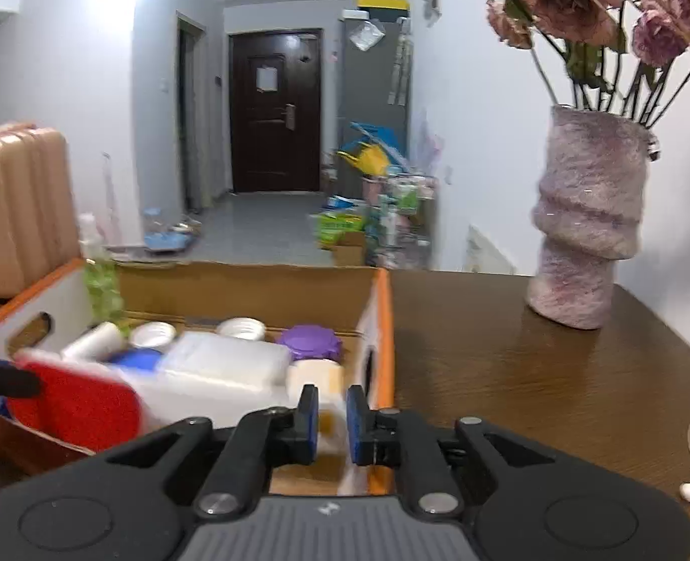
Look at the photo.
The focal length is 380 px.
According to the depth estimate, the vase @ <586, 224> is 322 mm from the camera.
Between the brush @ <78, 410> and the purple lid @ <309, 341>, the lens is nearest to the brush.
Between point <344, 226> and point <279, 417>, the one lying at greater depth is point <344, 226>.
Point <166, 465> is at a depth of 66 mm.
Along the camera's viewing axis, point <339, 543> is 48 mm out.
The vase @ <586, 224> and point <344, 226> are 2413 mm apart.
